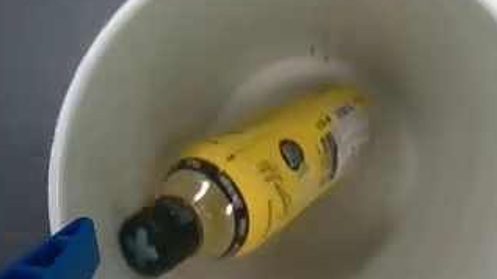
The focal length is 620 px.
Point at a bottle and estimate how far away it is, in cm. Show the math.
Position in the image: (240, 190)
Edges: (225, 134), (269, 236)
Size in the image = sqrt((269 - 225)**2 + (236 - 134)**2) = 111 px
True size ~ 5.7 cm
Distance from the camera = focal length * true size / size in the image = 620 * 5.7 / 111 = 31.8 cm
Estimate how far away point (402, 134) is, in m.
0.470
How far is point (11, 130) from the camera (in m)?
1.219
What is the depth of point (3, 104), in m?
1.228
